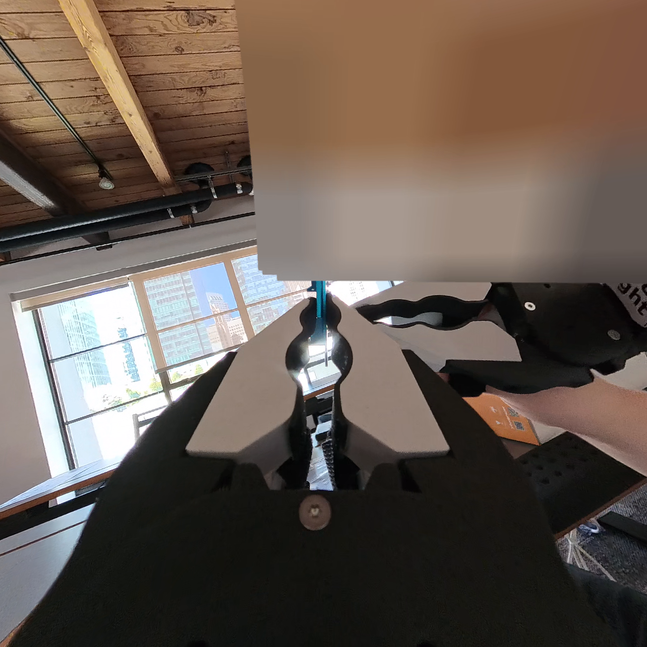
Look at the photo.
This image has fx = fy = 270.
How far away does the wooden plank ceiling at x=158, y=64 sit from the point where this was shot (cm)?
207.2 centimetres.
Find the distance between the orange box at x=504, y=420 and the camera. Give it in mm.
497 millimetres.
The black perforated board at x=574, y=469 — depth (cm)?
34.3 centimetres.
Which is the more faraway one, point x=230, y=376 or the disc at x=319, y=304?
The disc at x=319, y=304.
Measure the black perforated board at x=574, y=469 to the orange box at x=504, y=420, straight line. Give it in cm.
15.5 centimetres.
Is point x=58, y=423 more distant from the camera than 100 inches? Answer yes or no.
Yes.
